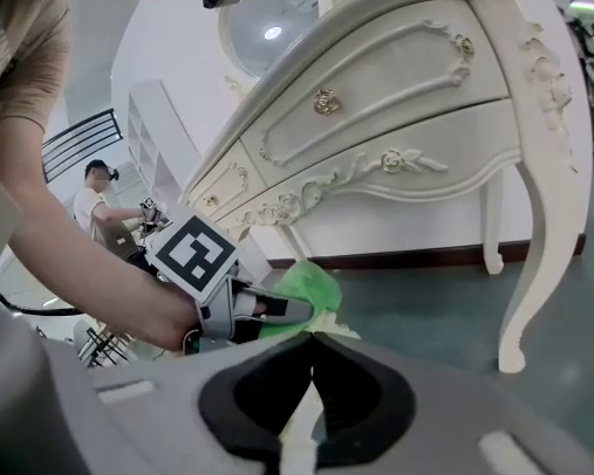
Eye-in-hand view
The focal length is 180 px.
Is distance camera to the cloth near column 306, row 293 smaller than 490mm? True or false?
True

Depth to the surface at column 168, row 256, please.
130mm

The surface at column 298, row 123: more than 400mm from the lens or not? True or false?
False

